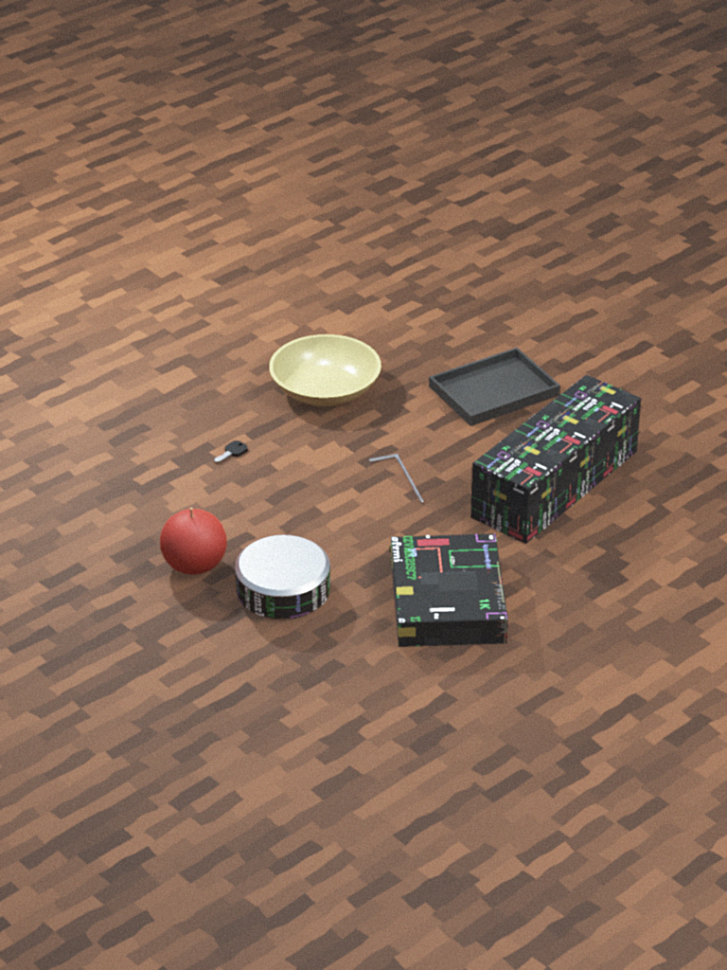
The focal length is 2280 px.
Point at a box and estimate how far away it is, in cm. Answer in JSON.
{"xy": [448, 590], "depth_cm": 201.7}
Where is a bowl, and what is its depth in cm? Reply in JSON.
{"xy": [325, 368], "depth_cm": 233.8}
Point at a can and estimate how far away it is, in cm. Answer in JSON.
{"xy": [282, 577], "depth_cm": 202.4}
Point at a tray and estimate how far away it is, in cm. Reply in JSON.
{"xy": [494, 386], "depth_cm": 231.4}
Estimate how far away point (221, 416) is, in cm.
228.1
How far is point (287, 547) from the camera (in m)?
2.057
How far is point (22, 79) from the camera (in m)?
2.864
